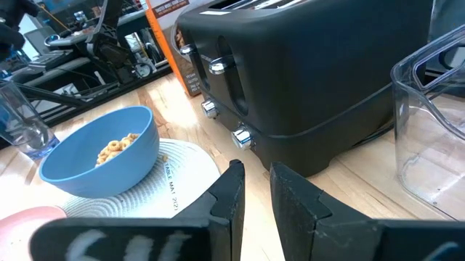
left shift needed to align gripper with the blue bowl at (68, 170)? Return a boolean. True
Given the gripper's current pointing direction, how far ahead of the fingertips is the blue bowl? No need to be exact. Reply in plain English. It's 18 cm.
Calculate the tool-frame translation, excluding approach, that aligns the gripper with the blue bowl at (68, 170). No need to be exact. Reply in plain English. It's 24 cm to the left and 10 cm down.
